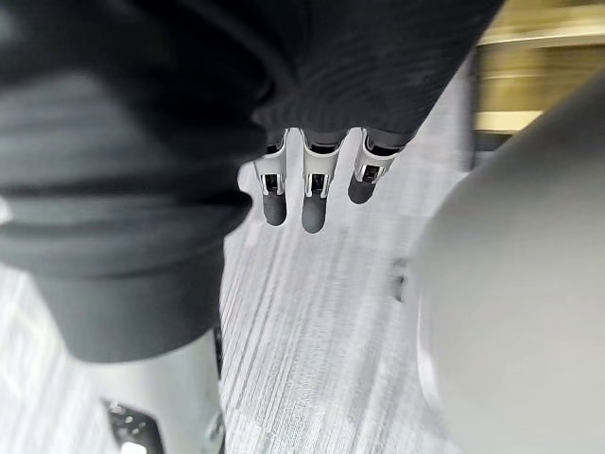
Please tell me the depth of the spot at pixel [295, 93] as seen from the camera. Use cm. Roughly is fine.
7
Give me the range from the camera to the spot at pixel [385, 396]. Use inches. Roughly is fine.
23
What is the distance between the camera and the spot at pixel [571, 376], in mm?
107
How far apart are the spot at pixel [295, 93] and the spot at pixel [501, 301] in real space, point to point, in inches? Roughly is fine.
5
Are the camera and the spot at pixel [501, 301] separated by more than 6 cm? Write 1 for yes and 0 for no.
1
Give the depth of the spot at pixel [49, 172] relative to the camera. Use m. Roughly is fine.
0.04
